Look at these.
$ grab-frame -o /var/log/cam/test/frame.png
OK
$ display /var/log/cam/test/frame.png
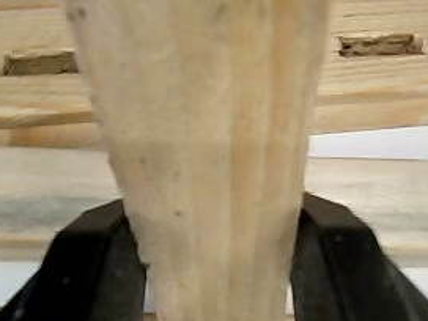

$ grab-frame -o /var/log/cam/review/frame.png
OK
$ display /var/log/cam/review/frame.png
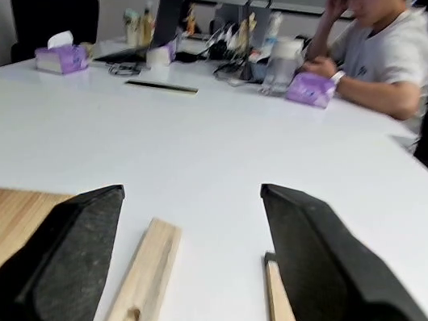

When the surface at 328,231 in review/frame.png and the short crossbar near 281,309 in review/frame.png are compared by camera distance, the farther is the short crossbar near 281,309 in review/frame.png.
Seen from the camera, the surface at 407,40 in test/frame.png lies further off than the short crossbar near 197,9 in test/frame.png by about 0.139 m.
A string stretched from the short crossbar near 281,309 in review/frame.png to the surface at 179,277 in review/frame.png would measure 0.087 m.
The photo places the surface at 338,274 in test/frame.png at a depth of 0.066 m.
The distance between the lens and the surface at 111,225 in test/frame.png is 0.078 m.
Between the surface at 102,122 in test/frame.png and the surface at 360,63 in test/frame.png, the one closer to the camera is the surface at 102,122 in test/frame.png.
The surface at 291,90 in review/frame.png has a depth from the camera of 0.740 m.
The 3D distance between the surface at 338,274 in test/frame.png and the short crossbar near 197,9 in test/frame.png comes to 0.040 m.
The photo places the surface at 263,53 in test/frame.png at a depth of 0.058 m.
